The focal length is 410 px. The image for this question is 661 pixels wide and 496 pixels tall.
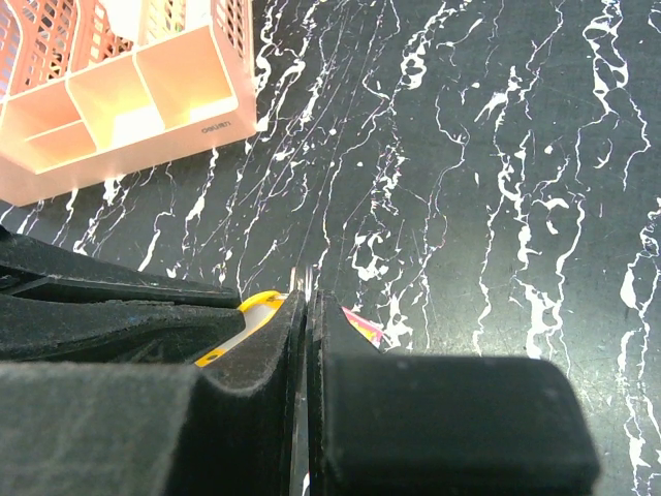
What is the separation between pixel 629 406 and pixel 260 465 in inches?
11.00

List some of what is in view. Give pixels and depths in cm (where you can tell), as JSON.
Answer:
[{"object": "pink fob", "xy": [362, 324]}, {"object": "key", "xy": [251, 306]}, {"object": "orange desk organizer", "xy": [124, 93], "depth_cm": 42.3}]

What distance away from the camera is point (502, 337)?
0.935 ft

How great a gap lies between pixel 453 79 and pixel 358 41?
115 mm

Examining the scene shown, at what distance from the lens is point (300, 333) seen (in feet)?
0.380

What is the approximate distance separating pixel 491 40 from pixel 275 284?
0.300m

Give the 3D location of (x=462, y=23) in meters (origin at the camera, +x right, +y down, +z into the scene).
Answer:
(0.127, -0.222, 0.392)

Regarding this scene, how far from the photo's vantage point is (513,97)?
13.68 inches

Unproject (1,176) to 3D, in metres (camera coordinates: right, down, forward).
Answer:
(-0.354, -0.081, 0.431)

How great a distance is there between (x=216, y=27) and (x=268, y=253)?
0.214 metres

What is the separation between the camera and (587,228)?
29.3 centimetres

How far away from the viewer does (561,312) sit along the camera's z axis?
0.279 m

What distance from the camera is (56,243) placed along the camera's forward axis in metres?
0.451

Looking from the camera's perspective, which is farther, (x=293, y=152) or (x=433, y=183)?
(x=293, y=152)

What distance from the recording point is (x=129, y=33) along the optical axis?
0.438 m

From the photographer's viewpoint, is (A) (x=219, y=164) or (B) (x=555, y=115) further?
(A) (x=219, y=164)

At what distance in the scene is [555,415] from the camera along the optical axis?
0.031m

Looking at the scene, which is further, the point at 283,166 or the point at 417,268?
the point at 283,166
